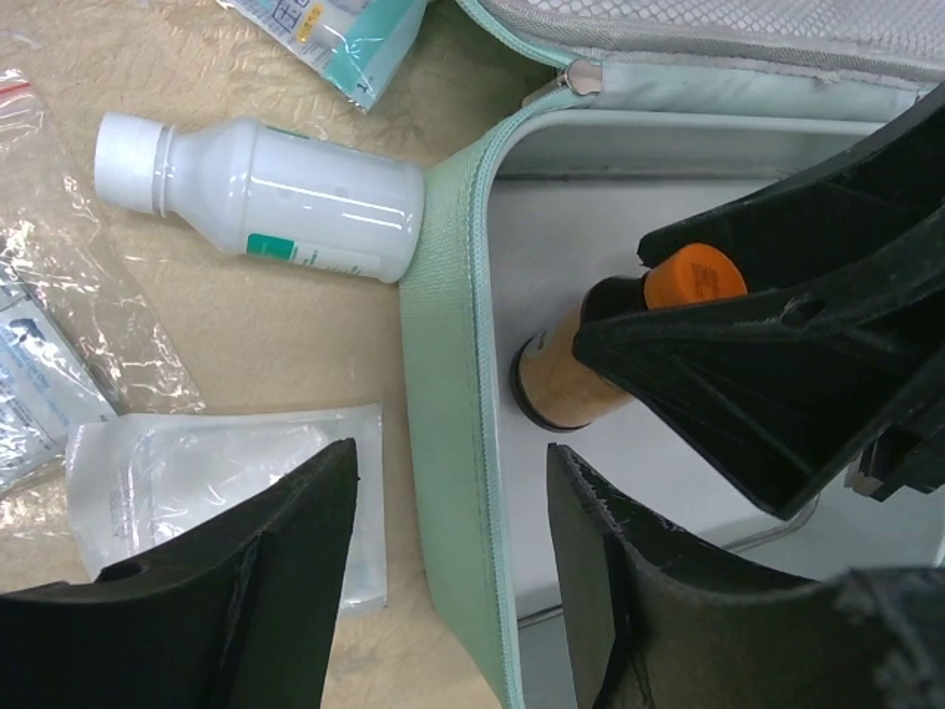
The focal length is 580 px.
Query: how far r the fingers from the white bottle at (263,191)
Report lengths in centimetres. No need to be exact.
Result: 10 centimetres
